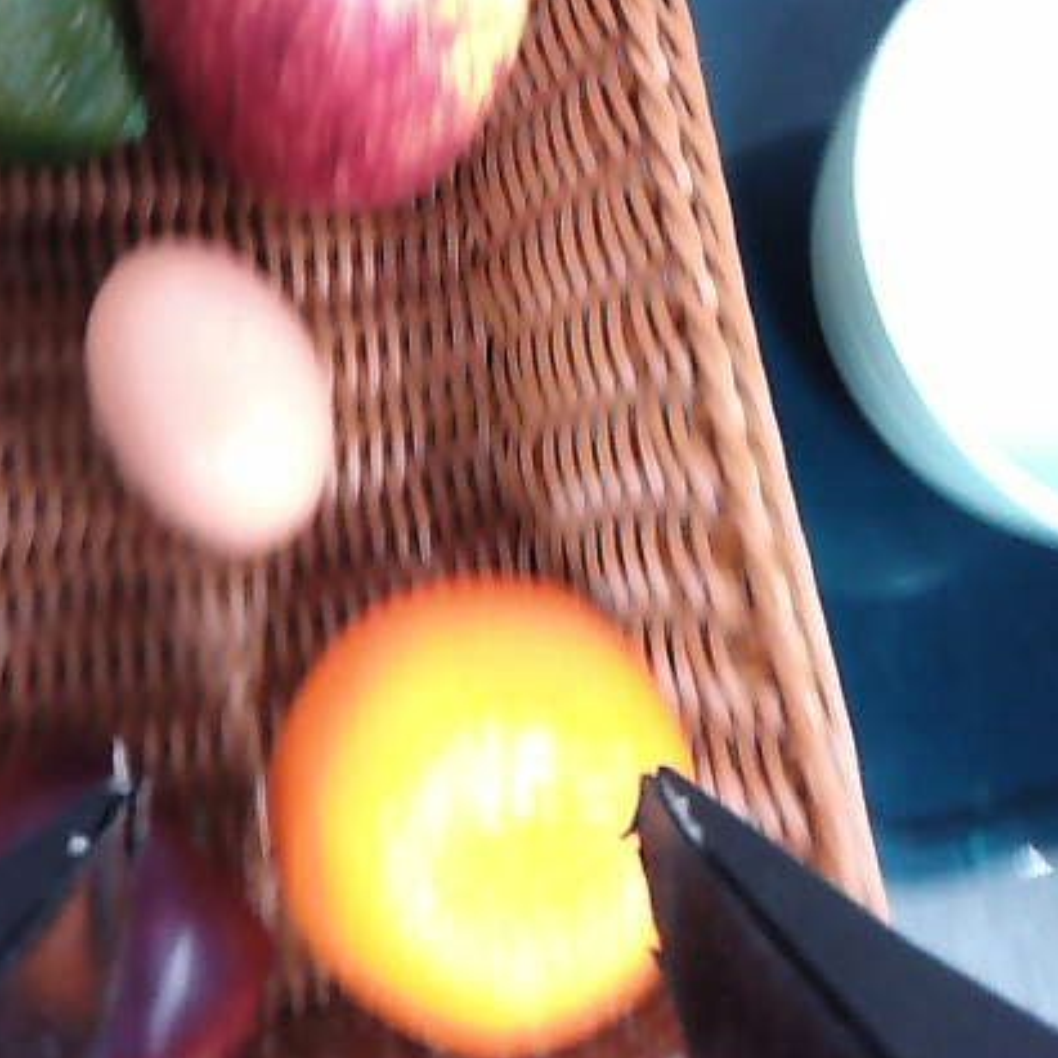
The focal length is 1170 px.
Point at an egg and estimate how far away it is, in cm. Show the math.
Pixel: (207, 371)
Edges: (137, 248), (283, 541)
Apparent size = √((283 − 137)² + (541 − 248)²) = 327 px
True size ≈ 6.1 cm
Depth = focal length × true size ÷ apparent size = 1170 × 6.1 ÷ 327 = 21.8 cm
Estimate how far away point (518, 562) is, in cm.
26.2
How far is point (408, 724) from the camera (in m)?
0.194
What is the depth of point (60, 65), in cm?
21.2
